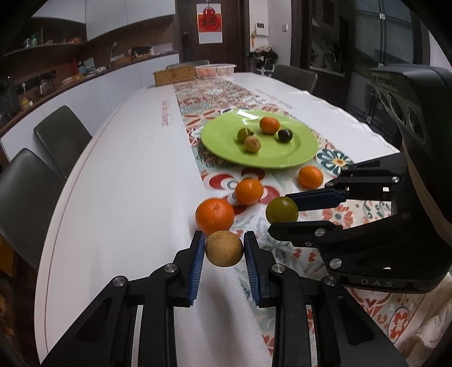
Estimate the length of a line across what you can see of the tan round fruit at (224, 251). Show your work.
Real size ≈ 2.6 cm
Edges: (224, 230), (224, 267)
Size in the image = 267 - 230 = 37 px
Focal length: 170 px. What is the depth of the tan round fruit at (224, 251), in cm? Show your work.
Depth = focal length * real size / size in the image = 170 * 2.6 / 37 = 11.9 cm
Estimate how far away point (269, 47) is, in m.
1.644
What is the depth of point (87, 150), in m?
0.354
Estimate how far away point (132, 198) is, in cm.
22.8
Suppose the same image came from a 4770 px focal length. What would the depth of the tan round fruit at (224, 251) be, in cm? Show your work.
Depth = focal length * real size / size in the image = 4770 * 2.6 / 37 = 335.2 cm
